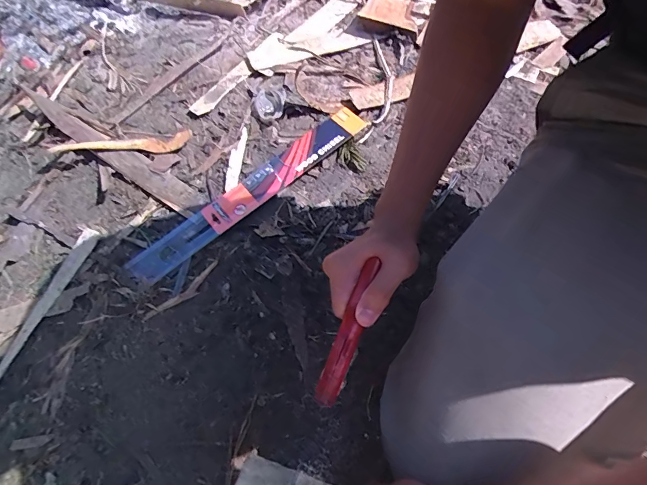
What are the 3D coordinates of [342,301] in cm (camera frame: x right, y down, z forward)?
(1.7, 5.3, 35.9)

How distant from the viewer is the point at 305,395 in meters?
0.56

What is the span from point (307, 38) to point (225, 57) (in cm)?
17.7

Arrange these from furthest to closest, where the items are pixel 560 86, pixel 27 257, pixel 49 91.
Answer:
1. pixel 49 91
2. pixel 27 257
3. pixel 560 86

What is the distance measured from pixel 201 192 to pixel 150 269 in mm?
163

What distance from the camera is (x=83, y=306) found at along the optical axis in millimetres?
655

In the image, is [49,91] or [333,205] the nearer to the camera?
[333,205]

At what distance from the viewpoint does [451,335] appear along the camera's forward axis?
13.18 inches

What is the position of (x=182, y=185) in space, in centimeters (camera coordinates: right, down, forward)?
(-25.4, -10.4, 71.9)

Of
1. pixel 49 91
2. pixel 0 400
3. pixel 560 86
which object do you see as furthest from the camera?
pixel 49 91

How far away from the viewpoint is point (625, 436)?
29.6 cm

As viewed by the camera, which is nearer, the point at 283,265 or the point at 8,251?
the point at 283,265

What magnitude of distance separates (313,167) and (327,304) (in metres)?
0.26

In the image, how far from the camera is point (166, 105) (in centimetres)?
79.1

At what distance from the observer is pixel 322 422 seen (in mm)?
536

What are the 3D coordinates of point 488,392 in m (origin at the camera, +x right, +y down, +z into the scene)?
(0.126, 0.114, 0.304)

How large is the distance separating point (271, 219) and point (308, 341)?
0.22 meters

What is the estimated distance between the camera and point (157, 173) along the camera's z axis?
71.9 centimetres

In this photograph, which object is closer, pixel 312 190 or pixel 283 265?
pixel 283 265

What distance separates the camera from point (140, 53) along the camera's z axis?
2.754ft

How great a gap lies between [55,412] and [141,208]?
13.49 inches

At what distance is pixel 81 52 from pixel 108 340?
0.65 metres

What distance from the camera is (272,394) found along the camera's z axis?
0.56 m
